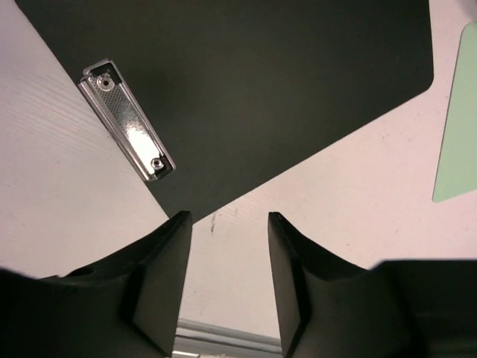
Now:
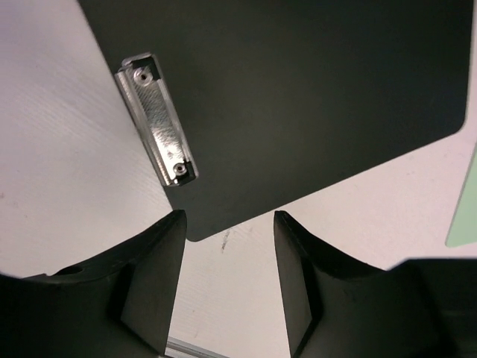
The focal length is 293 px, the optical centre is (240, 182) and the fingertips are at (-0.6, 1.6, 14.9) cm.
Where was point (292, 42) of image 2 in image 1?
[245, 28]
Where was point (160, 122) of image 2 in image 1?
[130, 123]
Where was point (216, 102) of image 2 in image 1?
[180, 96]
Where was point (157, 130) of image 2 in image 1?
[128, 130]
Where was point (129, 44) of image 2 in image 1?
[86, 55]
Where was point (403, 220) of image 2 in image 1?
[386, 182]
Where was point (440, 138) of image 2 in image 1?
[411, 98]
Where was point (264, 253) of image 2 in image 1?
[252, 231]
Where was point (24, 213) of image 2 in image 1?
[15, 220]
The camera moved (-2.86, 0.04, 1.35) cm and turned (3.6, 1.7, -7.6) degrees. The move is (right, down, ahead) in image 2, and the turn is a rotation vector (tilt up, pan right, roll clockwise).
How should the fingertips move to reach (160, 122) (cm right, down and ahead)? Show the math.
Match in image 1: (130, 123)
Lens distortion: small
With the camera's turn undone = (130, 123) rotated by (-3.6, -1.7, 7.6) degrees = (129, 127)
Shift in x = 129 - 160 = -31 px
Pixels from centre = 129 - 240 = -111 px
Depth = (focal length * move right - pixels from centre * move ahead) / shift = (293 * (-2.86) - (-111) * 1.35) / (-31) = (-837.98 - (-149.85)) / (-31) = -688.13 / (-31) = 22.2 cm
Right of the camera = (x - centre x) * depth / focal length = (160 - 240) * 22.2 / 293 = -6.1 cm
Down from the camera = (y - centre y) * depth / focal length = (122 - 182) * 22.2 / 293 = -4.5 cm
From the fingertips = (right, down, depth) - fingertips = (-6.1, -4.5, 22.2) - (-0.6, 1.6, 14.9) = (-5.5, -6.1, 7.3) cm
Between the fingers? no
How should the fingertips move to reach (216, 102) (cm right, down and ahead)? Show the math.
Match in image 1: (180, 96)
Lens distortion: small
With the camera's turn undone = (180, 96) rotated by (-3.6, -1.7, 7.6) degrees = (183, 108)
Shift in x = 183 - 216 = -33 px
Pixels from centre = 183 - 240 = -57 px
Depth = (focal length * move right - pixels from centre * move ahead) / shift = (293 * (-2.86) - (-57) * 1.35) / (-33) = (-837.98 - (-76.95)) / (-33) = -761.03 / (-33) = 23.1 cm
Right of the camera = (x - centre x) * depth / focal length = (216 - 240) * 23.1 / 293 = -1.9 cm
Down from the camera = (y - centre y) * depth / focal length = (102 - 182) * 23.1 / 293 = -6.3 cm
From the fingertips = (right, down, depth) - fingertips = (-1.9, -6.3, 23.1) - (-0.6, 1.6, 14.9) = (-1.3, -7.9, 8.2) cm
Between the fingers? no
